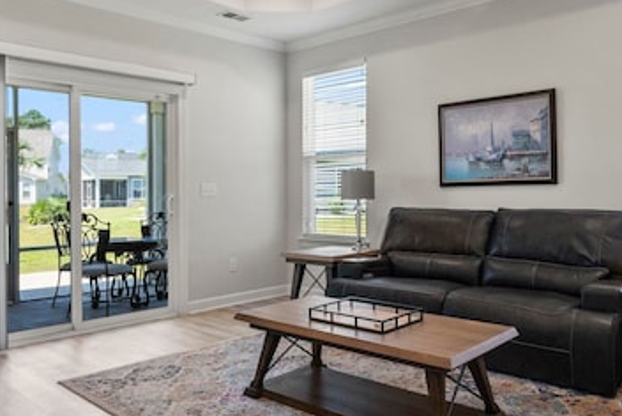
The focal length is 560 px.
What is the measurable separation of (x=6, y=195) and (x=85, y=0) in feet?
5.54

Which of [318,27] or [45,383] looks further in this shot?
[318,27]

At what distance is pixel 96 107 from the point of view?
4.92m

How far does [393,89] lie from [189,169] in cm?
207

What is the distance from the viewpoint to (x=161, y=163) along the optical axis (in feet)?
17.6

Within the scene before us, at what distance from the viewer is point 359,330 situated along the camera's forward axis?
110 inches

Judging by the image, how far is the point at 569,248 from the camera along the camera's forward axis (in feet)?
12.4

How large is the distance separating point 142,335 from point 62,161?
158 centimetres

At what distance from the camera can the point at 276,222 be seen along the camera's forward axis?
6.22m

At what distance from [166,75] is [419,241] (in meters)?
2.70

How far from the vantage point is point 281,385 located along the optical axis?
325 centimetres

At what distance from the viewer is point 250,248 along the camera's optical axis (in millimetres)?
5972

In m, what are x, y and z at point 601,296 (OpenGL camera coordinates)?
(1.68, -0.51, -3.15)

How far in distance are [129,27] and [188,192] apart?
1.55 metres

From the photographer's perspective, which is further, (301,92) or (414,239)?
(301,92)

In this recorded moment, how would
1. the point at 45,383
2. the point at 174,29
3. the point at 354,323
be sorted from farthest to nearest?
the point at 174,29, the point at 45,383, the point at 354,323

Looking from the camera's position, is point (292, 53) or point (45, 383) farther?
point (292, 53)

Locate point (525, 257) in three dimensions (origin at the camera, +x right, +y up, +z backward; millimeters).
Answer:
(1562, -356, -3997)

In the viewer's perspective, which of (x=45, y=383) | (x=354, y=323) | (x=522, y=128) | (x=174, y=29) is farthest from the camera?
(x=174, y=29)

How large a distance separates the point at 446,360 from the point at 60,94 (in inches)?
153

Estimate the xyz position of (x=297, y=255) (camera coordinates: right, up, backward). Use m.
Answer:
(-0.11, -0.41, -4.94)

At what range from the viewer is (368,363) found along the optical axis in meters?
3.75

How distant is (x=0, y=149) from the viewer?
4.21 metres
